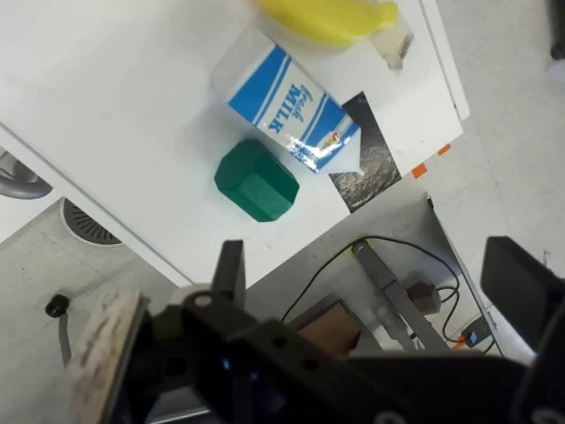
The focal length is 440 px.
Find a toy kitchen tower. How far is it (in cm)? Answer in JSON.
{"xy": [100, 110], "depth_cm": 24.8}
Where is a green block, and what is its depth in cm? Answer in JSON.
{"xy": [256, 182], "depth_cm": 25.7}
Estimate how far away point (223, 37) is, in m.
0.247
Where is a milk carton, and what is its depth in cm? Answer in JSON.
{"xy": [293, 108], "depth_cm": 23.1}
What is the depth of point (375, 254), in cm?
153.5
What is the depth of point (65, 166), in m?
0.259
